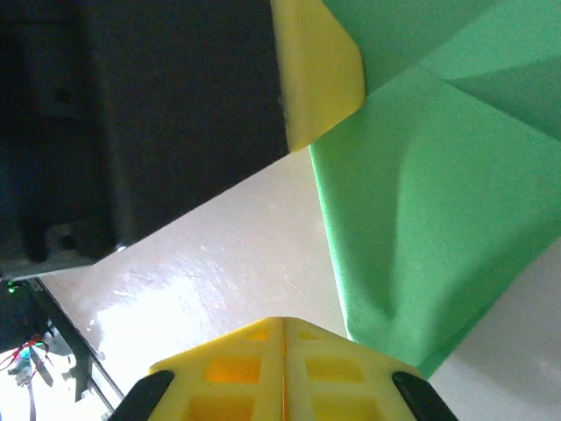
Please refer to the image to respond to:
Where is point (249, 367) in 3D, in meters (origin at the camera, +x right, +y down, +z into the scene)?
(-0.006, 0.033, 0.072)

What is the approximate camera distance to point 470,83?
0.257ft

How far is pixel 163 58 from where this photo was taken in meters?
0.056

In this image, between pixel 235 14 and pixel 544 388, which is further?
pixel 544 388

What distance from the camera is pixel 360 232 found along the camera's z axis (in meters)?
0.104

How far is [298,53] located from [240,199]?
0.075 metres

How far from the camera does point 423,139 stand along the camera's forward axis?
87mm

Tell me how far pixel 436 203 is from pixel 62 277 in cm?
28.5

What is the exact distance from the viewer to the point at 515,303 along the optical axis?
8.3cm

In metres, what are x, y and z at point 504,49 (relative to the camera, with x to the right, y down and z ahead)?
(0.049, -0.035, 0.073)

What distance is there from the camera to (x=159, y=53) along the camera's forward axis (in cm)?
5.6

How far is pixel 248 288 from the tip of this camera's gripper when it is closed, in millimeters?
48

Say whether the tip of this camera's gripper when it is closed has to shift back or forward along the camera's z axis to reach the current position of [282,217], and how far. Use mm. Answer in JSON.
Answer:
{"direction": "forward", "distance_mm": 27}

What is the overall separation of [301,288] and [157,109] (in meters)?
0.084

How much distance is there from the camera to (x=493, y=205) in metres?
0.081

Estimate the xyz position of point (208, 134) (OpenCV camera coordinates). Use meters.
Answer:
(-0.012, -0.013, 0.060)

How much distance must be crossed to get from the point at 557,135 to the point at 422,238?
0.122 ft

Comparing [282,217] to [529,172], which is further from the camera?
[282,217]

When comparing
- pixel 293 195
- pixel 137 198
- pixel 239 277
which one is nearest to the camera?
pixel 137 198

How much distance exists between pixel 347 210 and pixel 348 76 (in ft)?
0.129

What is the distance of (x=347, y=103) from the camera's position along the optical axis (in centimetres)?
8.3

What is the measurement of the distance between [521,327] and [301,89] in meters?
0.077

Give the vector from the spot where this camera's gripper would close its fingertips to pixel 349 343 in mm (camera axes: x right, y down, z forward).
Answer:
(14, -5, -19)

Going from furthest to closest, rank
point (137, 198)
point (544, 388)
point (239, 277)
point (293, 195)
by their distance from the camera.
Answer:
1. point (239, 277)
2. point (293, 195)
3. point (544, 388)
4. point (137, 198)

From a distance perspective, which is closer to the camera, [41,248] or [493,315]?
[41,248]

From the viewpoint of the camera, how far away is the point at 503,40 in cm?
7.3

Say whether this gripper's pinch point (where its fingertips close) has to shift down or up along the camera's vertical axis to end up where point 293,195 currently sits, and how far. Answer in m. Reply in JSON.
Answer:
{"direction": "up", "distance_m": 0.039}
